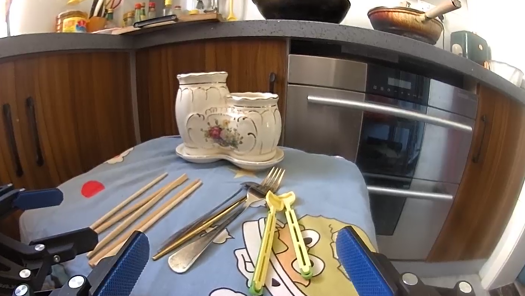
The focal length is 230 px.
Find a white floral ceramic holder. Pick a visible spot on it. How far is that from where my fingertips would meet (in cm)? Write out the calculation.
Where the fingertips would meet: pixel (245, 230), depth ≈ 12.9 cm
White floral ceramic holder: pixel (216, 121), depth ≈ 34.3 cm
Forward = object depth − fingertip depth = 34.3 − 12.9 = 21.4 cm
Right of the fingertips ≈ -4.1 cm
Down from the fingertips ≈ -10.5 cm
Distance = √(forward² + right² + down²) = √(21.4² + (-4.1)² + (-10.5)²) = 24.2 cm
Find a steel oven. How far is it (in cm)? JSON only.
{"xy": [404, 127], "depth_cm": 49.6}
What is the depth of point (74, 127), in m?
0.463
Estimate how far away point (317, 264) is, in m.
0.183
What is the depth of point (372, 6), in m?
0.793
